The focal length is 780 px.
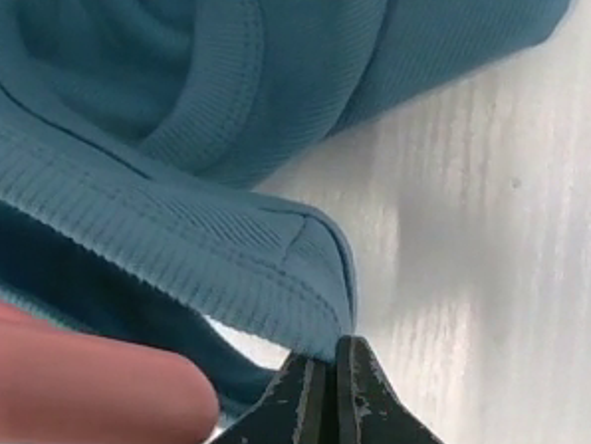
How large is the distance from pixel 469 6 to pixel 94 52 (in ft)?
0.32

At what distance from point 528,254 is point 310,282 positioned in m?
0.10

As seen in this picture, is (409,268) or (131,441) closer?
(131,441)

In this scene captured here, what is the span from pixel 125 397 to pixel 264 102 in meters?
0.10

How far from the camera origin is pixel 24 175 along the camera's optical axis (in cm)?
12.5

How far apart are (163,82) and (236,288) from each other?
0.09 m

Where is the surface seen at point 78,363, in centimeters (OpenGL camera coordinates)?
(-3.0, -2.0, -11.0)

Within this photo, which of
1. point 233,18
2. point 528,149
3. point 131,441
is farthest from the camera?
point 528,149

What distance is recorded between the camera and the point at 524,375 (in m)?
0.21

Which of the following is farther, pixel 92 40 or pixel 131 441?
pixel 92 40

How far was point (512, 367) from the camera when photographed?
21.6cm

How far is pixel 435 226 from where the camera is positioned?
8.71 inches

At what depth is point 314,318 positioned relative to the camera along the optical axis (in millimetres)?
134

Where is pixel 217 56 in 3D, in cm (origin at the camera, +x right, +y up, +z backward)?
(-1.8, 3.9, -18.8)

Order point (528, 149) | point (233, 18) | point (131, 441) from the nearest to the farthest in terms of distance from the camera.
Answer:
point (131, 441) → point (233, 18) → point (528, 149)

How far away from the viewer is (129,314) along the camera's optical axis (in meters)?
0.19

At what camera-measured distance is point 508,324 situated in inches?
8.48

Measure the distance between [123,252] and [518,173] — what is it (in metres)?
0.12

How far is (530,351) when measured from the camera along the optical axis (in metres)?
0.21

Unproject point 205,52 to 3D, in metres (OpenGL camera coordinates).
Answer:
(-0.021, 0.040, -0.189)

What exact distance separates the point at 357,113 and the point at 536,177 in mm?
52

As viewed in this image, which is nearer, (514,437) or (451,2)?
(451,2)

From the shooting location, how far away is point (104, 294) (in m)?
0.18
